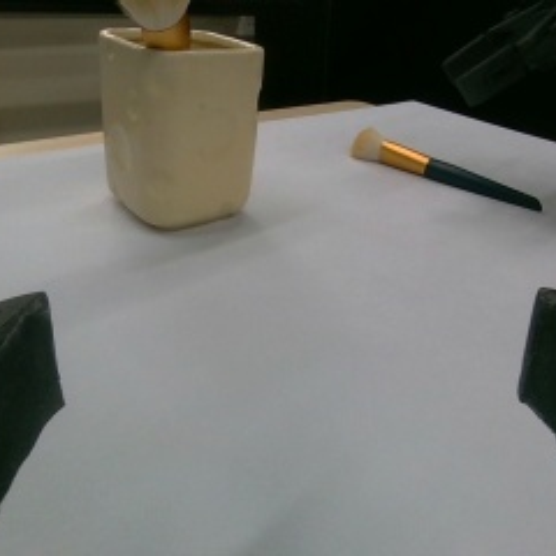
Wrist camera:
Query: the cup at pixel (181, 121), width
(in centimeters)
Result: Around 9.7 centimeters, I'd say.
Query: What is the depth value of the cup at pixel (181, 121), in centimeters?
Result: Somewhere near 28.3 centimeters.
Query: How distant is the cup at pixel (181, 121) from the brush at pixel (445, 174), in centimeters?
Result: Roughly 26.1 centimeters in a straight line.
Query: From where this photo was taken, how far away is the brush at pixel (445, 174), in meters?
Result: Depth: 0.436 meters.
